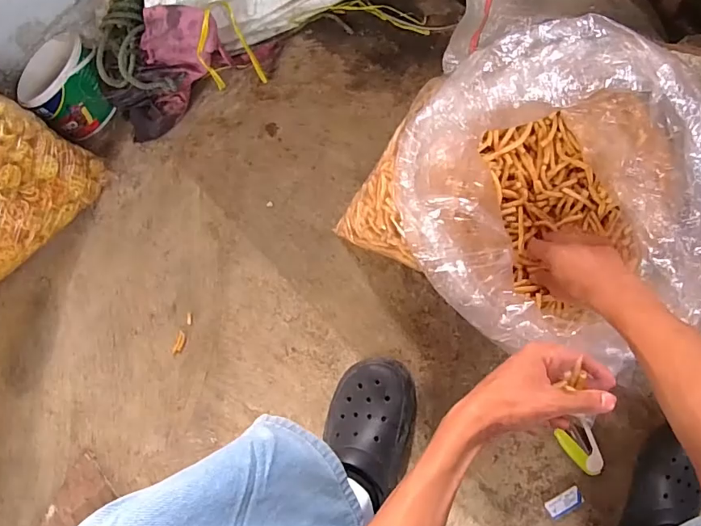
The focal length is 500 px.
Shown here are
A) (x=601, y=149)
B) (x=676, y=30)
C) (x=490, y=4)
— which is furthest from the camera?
(x=676, y=30)

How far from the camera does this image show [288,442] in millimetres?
496

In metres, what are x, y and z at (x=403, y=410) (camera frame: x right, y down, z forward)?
(0.068, 0.191, 0.624)

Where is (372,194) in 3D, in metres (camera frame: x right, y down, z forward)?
(0.028, -0.092, 0.664)

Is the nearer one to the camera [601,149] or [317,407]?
[601,149]

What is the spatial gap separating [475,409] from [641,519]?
14.82 inches

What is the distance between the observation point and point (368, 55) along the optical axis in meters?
0.871

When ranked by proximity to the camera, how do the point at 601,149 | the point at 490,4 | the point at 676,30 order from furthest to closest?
the point at 676,30
the point at 490,4
the point at 601,149

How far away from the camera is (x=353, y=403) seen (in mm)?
640

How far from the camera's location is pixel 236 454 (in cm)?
43.4

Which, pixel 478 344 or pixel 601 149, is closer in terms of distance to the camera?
pixel 601 149

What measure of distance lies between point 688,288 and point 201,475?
19.95 inches

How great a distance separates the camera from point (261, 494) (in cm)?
41.8

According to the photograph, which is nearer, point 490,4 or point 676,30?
point 490,4

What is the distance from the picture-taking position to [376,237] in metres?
0.679

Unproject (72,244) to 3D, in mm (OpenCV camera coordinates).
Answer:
(-593, -56, 934)

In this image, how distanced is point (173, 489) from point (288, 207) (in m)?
0.538

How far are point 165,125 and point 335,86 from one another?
0.343 m

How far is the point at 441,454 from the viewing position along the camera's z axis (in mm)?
366

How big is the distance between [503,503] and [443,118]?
0.522 meters

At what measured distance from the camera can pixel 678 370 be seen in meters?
0.309

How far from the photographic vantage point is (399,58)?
85.2 centimetres

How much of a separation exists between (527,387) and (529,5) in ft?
1.912
